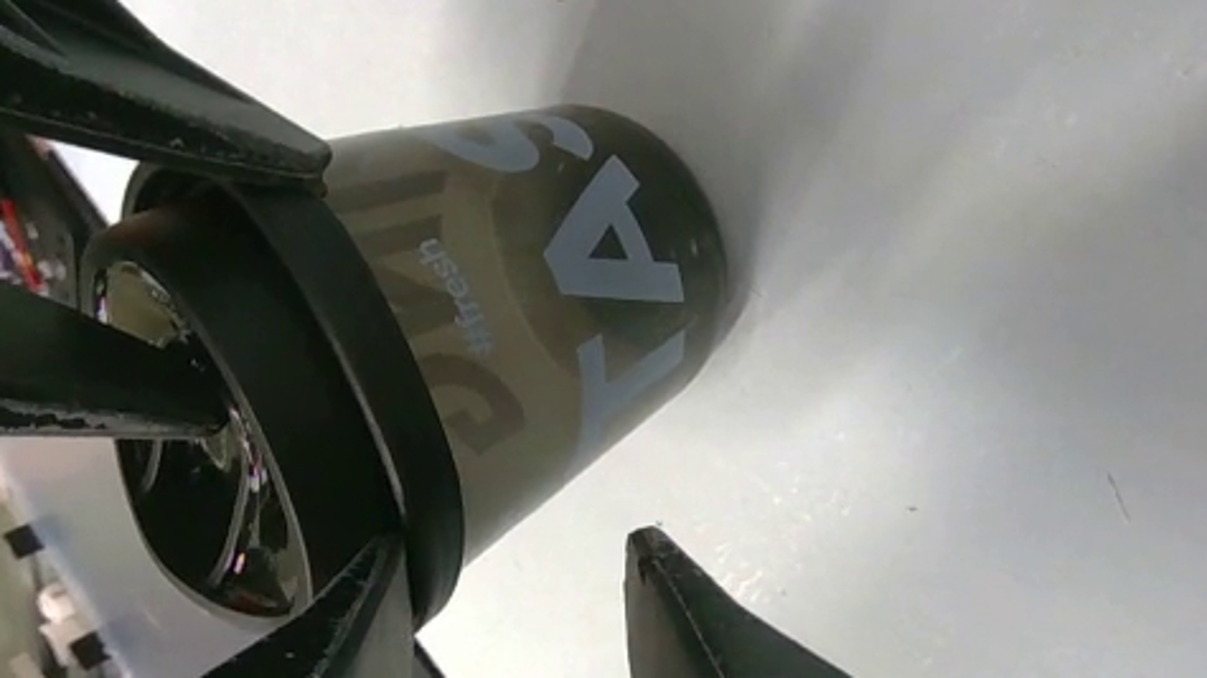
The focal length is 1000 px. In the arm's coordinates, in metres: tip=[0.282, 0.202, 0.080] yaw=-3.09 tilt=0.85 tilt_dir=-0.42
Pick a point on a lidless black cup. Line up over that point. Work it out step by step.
Lidless black cup: pixel (430, 341)
Spot straight below the gripper: (799, 379)
Offset right in the image ≈ -0.011 m
Offset up in the image ≈ 0.031 m
Image right, in the arm's axes = (cos(yaw), sin(yaw)) = (cos(-3.09), sin(-3.09)) = (-0.999, -0.052)
Image up, in the arm's axes = (-sin(yaw), cos(yaw)) = (0.052, -0.999)
Move = offset right * image right + offset up * image up = -0.011 * (-0.999, -0.052) + 0.031 * (0.052, -0.999) = (0.013, -0.030) m
Target = tip + move = (0.282, 0.202) + (0.013, -0.030) = (0.295, 0.172) m
Distance to move = sqrt(0.013^2 + (-0.030)^2) = 0.033 m
Lined up to begin with (within 0.02 m)? 0.033 >= 0.02, so no
